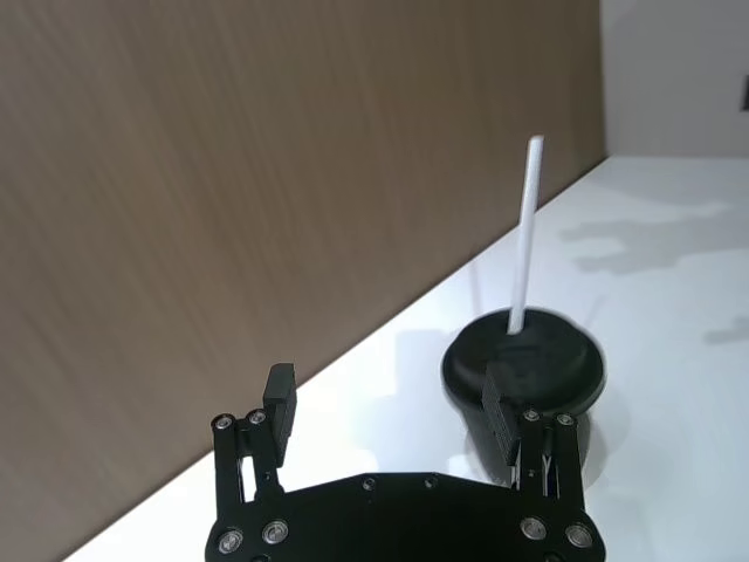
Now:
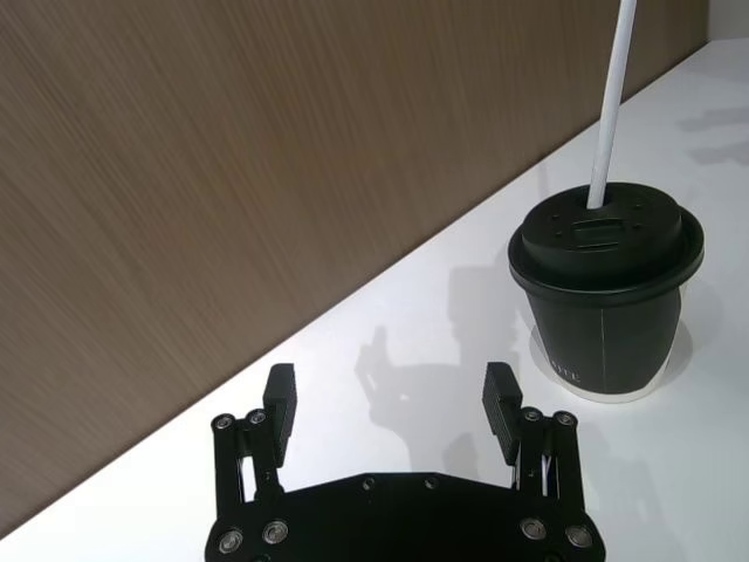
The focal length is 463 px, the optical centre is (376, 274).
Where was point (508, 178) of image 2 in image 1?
[442, 276]
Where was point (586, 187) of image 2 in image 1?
[508, 311]
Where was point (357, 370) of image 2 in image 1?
hidden
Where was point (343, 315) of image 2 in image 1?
hidden
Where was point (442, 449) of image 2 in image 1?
out of view
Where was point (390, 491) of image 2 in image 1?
on the gripper
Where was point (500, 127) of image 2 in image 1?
[435, 231]
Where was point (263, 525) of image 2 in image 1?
on the gripper
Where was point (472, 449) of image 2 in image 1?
out of view
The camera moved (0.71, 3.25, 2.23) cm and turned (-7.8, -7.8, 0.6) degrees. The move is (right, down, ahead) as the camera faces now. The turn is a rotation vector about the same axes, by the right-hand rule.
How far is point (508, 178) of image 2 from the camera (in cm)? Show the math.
In image 1: (442, 276)
Lens distortion: small
With the camera's turn undone = (442, 276) rotated by (7.8, 7.8, -0.6) degrees = (509, 211)
Parallax in y = 211 - 178 = 33 px
Pixels from centre = 211 - 274 = -63 px
Depth = (focal length × move down - pixels from centre × move ahead) / parallax = (463 × 3.25 - (-63) × 2.23) / 33 = (1504.75 - (-140.49)) / 33 = 1645.24 / 33 = 49.9 cm
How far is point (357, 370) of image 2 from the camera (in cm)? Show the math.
In image 1: hidden, so can't triangulate
Depth by eye ≈ 34.3 cm
